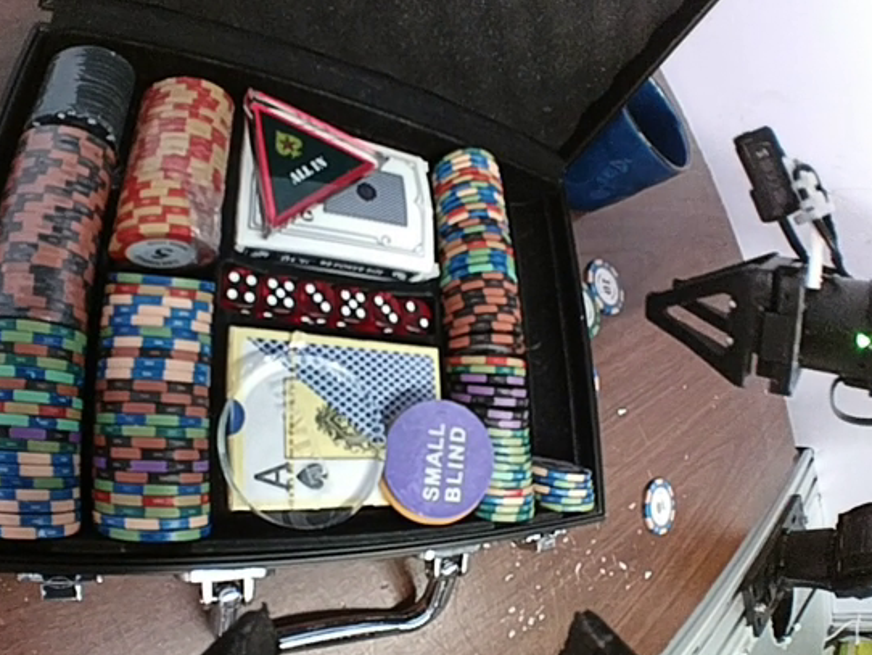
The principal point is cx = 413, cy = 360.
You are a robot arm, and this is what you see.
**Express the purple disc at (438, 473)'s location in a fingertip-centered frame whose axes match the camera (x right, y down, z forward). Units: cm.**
(0.8, -0.9, 11.2)

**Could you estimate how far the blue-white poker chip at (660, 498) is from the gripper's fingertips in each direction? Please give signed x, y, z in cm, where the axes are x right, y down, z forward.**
(17.6, 4.7, 26.3)

